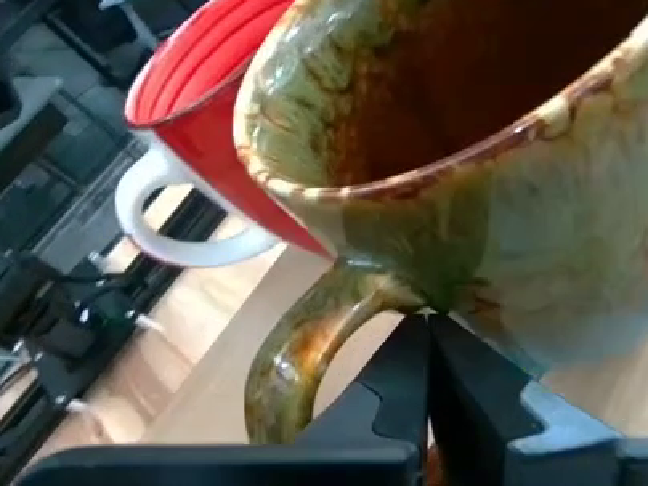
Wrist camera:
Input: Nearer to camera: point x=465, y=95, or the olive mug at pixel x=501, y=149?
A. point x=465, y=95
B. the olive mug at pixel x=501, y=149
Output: B
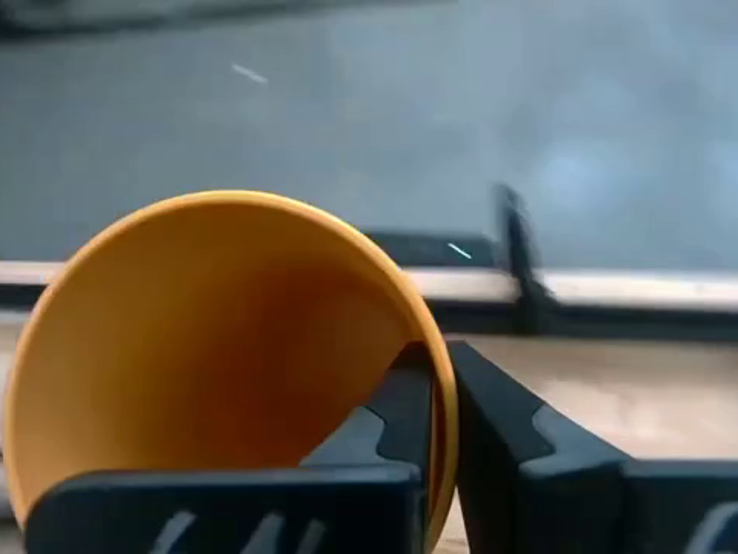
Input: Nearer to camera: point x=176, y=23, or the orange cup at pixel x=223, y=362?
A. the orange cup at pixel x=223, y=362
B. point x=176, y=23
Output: A
